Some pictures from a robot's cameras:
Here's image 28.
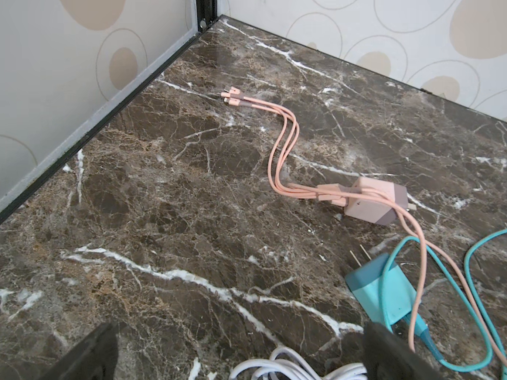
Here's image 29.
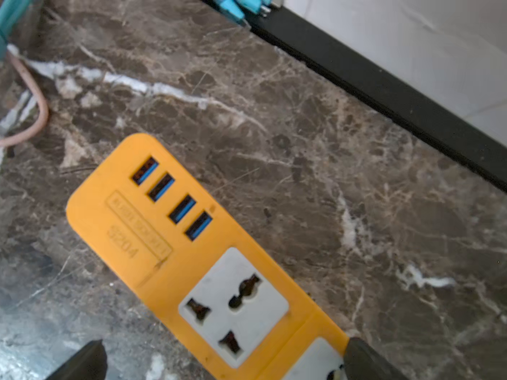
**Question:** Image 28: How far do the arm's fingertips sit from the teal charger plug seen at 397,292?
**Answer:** It measures 7.1 in.

